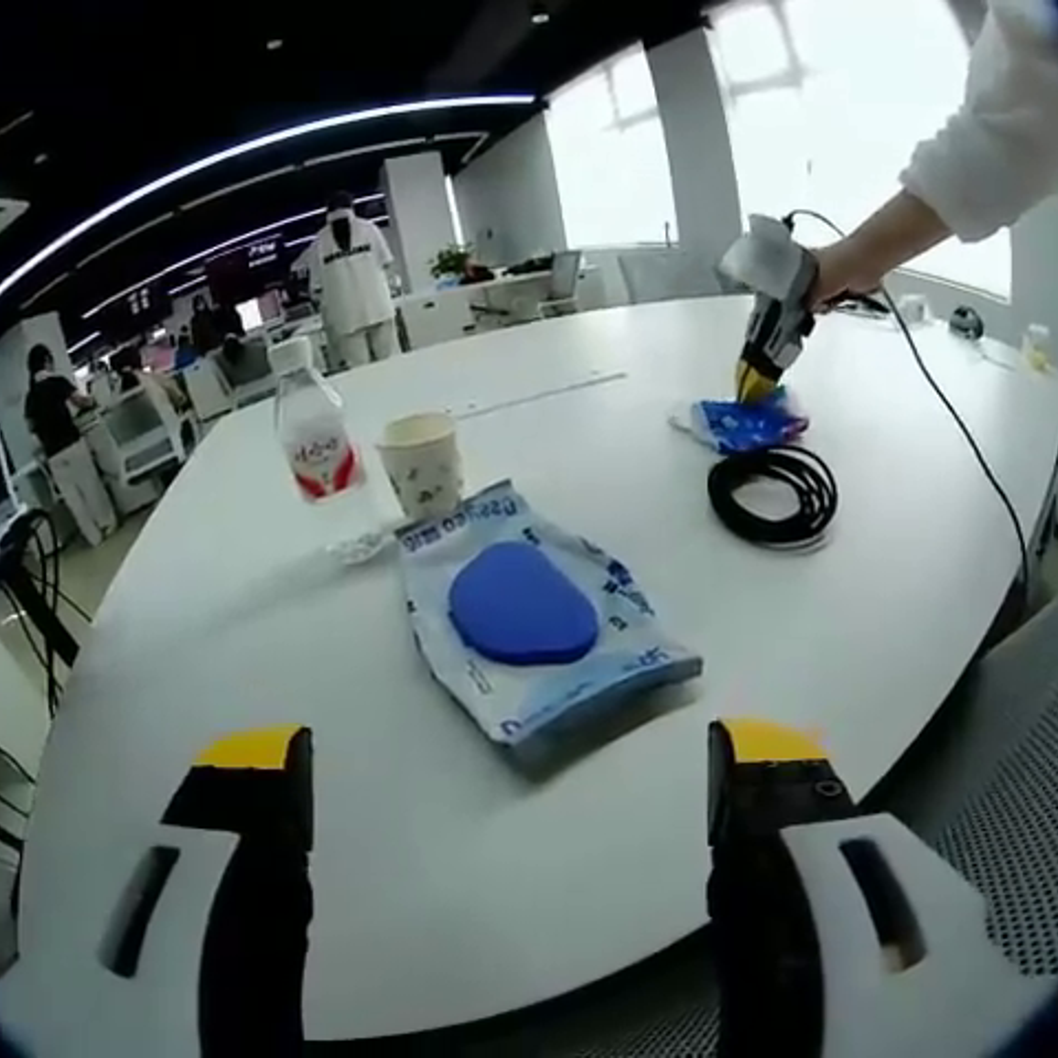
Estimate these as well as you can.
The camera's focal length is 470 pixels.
[request] Which direction, right or left as seen in the image, should the paper cup be nudged to get it closer to the pack?
[reply] right
[request] To nest the coil onto the paper cup, which horizontal direction must the coil move as the camera sees it: right or left?
[reply] left
[request] Rejecting the object shown lower in the frame, which of the wet wipes package or the paper cup would be chosen?
[reply] the paper cup
[request] If you're looking at the wet wipes package in the image and want to look at the pack next, which way do you shift your gaze, right or left?
[reply] right
[request] Someone told to hand over the right one of the coil and the wet wipes package, as seen in this photo, gives the coil. Was that wrong?
[reply] no
[request] Flicking between left and right images of a stereo camera here, which would appear to jump more: the pack or the wet wipes package?
[reply] the wet wipes package
